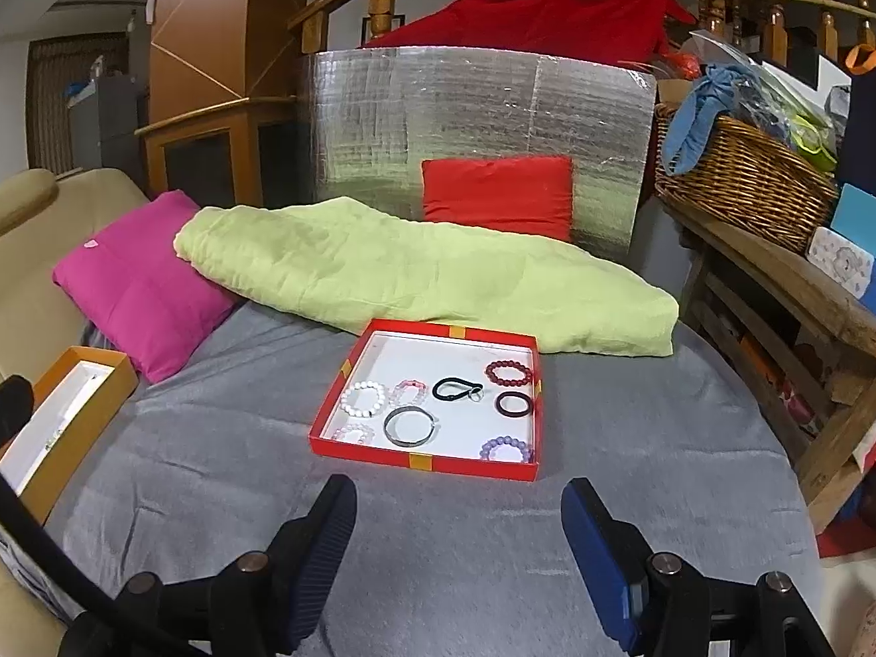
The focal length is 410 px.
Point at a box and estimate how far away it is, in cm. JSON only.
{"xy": [394, 352], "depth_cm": 63.1}
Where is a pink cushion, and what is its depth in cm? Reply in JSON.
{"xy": [148, 300], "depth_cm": 56.2}
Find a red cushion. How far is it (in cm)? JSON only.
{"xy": [527, 193], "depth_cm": 100.1}
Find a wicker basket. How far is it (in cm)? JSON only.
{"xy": [748, 181], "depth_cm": 57.7}
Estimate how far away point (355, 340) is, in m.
0.667
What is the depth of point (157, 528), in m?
0.353
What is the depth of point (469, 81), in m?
0.899
